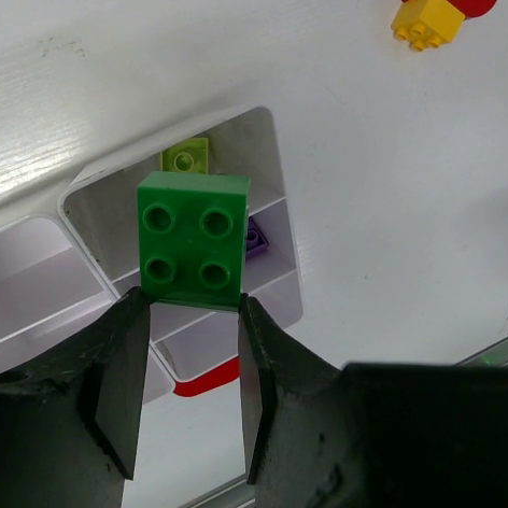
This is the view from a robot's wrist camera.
<question>Which side, right or left, should the arm veer to deliberately nudge the yellow brick @ (x=427, y=23)?</question>
<answer>right</answer>
<question>Which wording, closer to or farther from, turns 'the yellow brick @ (x=427, y=23) is ___ the lens than the green lego @ (x=193, y=214)' into a correct statement?</question>
<answer>farther from</answer>
<question>If I tell someone standing where the camera is to look left of the yellow brick @ (x=427, y=23) to find the purple lego @ (x=257, y=243), is that correct advice?</question>
<answer>yes</answer>
